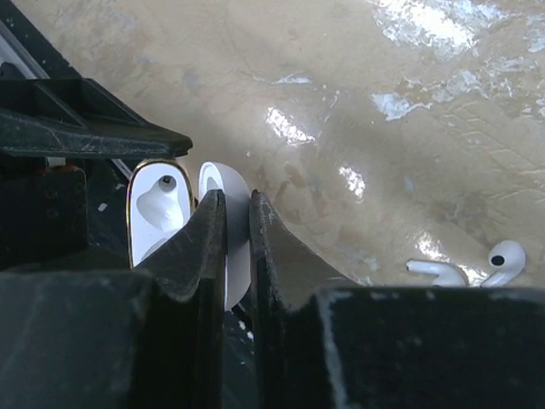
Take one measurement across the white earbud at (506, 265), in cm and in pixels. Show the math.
True span ≈ 1.6 cm
Edges: (489, 261), (521, 269)
Apparent span = sqrt((521 - 489)^2 + (269 - 261)^2) = 33 px
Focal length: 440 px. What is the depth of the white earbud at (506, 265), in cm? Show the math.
Depth = focal length * true span / apparent span = 440 * 1.6 / 33 = 21.3 cm
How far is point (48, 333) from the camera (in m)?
0.031
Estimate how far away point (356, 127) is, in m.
0.273
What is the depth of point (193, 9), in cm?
35.4
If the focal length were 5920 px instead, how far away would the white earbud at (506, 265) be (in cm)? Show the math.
Depth = focal length * true span / apparent span = 5920 * 1.6 / 33 = 287.0 cm
